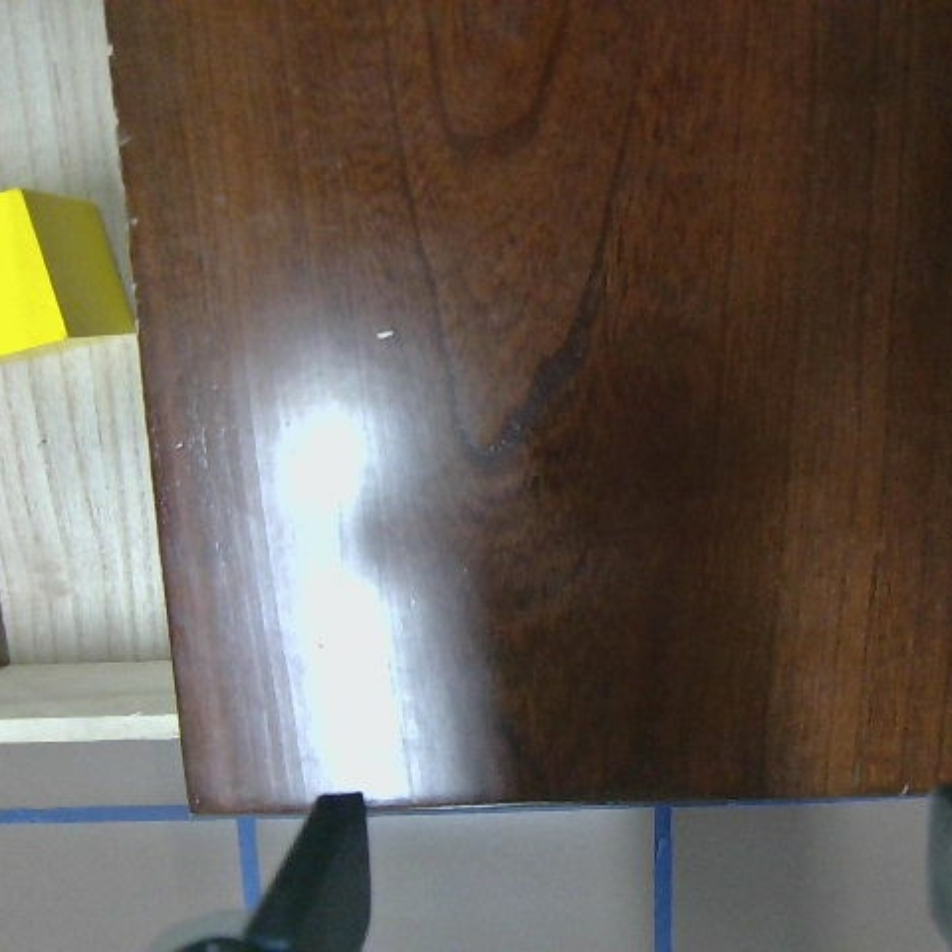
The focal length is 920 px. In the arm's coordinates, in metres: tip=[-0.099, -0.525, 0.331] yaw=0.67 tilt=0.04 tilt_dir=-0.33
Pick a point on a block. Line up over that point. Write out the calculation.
Block: pixel (24, 276)
Going straight down, the gripper lands at: (604, 603)
Error right in the image ≈ -0.189 m
Error up in the image ≈ 0.108 m
Image right, in the arm's axes = (cos(yaw), sin(yaw)) = (cos(0.67), sin(0.67)) = (0.784, 0.621)
Image up, in the arm's axes = (-sin(yaw), cos(yaw)) = (-0.621, 0.784)
Move = error right × image right + error up × image up = -0.189 × (0.784, 0.621) + 0.108 × (-0.621, 0.784) = (-0.215, -0.033) m
Target = tip + move = (-0.099, -0.525) + (-0.215, -0.033) = (-0.314, -0.558) m
Length of the move = √((-0.215)² + (-0.033)²) = 0.218 m
Lined up before the move (within 0.02 m)? 0.218 ≥ 0.02, so no
